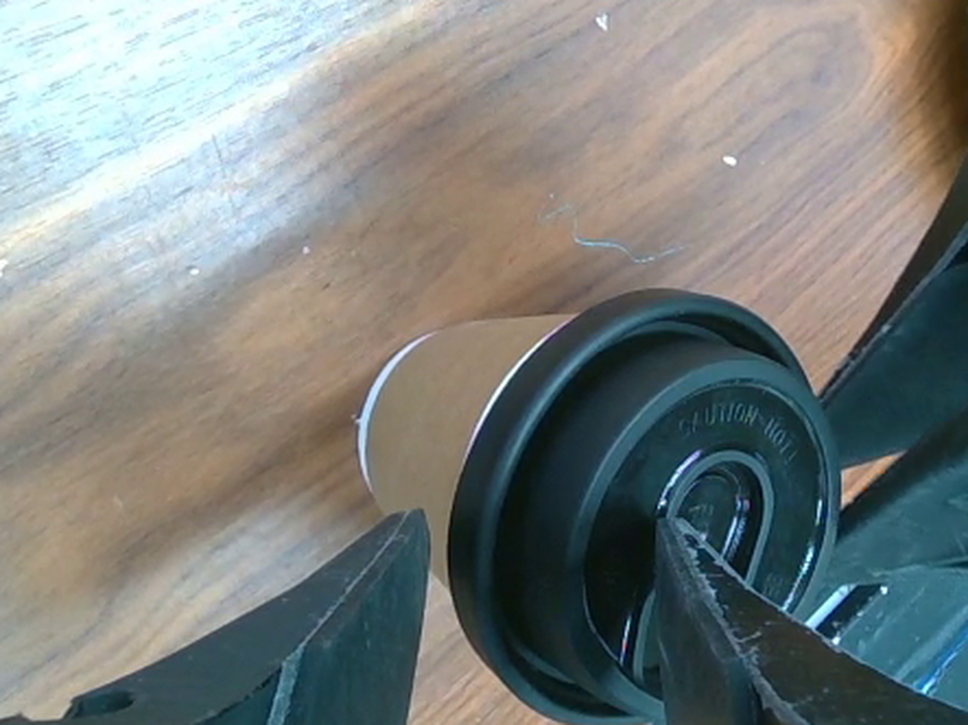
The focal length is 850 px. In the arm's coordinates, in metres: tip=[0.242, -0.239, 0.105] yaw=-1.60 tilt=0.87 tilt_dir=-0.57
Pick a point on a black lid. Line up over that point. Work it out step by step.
Black lid: pixel (665, 402)
Where the gripper would land: (537, 534)
Offset right in the image ≈ 0.018 m
Offset up in the image ≈ 0.023 m
Image right, in the arm's axes = (cos(yaw), sin(yaw)) = (cos(-1.60), sin(-1.60)) = (-0.029, -1.000)
Image up, in the arm's axes = (-sin(yaw), cos(yaw)) = (1.000, -0.029)
Move = offset right * image right + offset up * image up = 0.018 * (-0.029, -1.000) + 0.023 * (1.000, -0.029) = (0.022, -0.019) m
New position = tip + move = (0.242, -0.239) + (0.022, -0.019) = (0.264, -0.258) m
Length of the move = sqrt(0.022^2 + (-0.019)^2) = 0.029 m
Lined up to begin with (within 0.02 m)? 0.029 >= 0.02, so no
